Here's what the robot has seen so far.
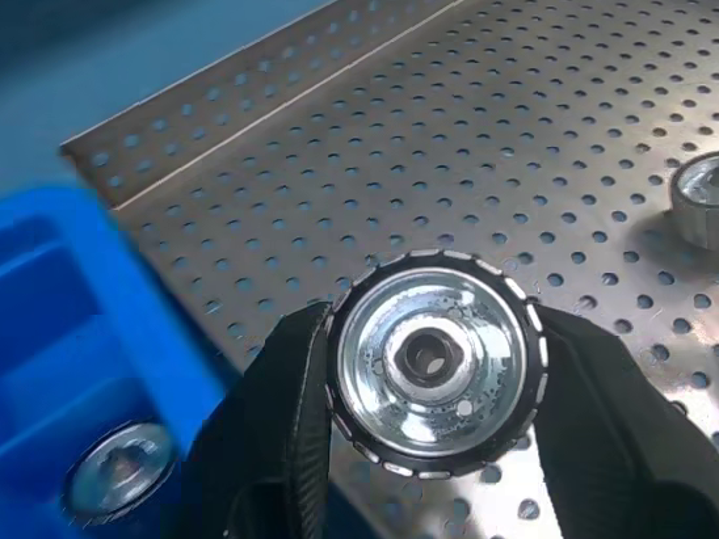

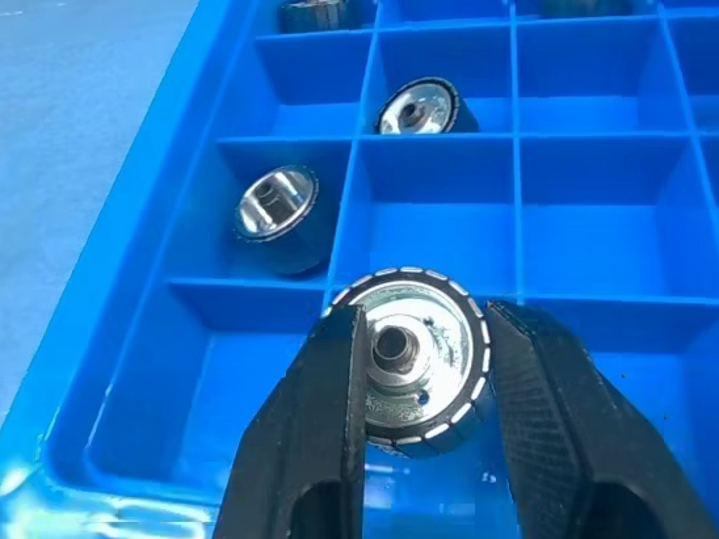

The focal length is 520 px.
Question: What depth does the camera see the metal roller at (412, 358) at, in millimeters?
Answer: Around 101 mm

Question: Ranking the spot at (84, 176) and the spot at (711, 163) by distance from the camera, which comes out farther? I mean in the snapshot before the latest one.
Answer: The spot at (84, 176)

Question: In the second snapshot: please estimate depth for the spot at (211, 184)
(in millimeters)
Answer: Around 177 mm

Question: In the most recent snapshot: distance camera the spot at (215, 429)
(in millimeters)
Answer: Around 151 mm

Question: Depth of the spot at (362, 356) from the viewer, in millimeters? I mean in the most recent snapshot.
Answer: Around 87 mm

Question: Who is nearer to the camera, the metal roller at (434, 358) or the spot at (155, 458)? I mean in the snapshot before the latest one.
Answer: The metal roller at (434, 358)

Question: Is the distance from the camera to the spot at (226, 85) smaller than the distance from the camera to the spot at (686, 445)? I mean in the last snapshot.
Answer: No

